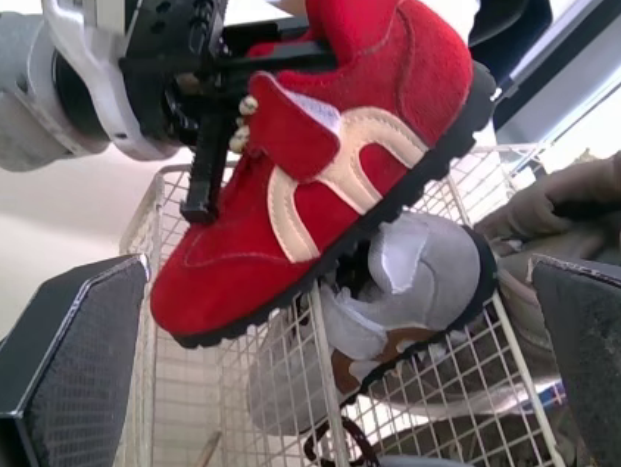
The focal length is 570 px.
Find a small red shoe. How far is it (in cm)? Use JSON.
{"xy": [348, 143], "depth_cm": 17.6}
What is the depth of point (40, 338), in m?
0.07
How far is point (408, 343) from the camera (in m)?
0.26
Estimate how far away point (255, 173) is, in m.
0.19
